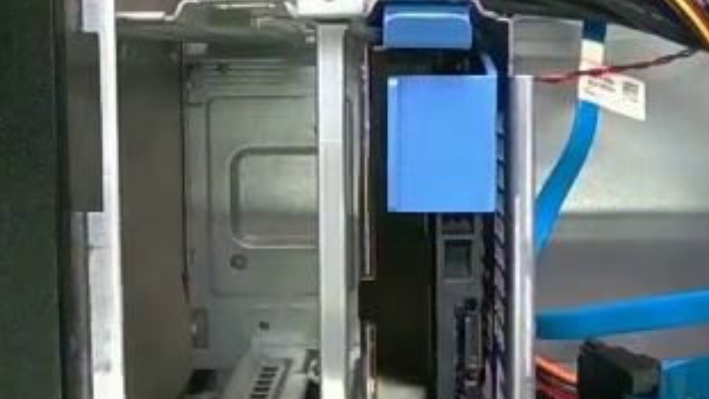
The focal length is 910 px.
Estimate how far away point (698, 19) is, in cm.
26.0
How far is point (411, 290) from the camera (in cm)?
17.9
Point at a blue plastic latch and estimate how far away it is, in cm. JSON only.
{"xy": [441, 115], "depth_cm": 17.3}
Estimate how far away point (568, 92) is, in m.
0.333
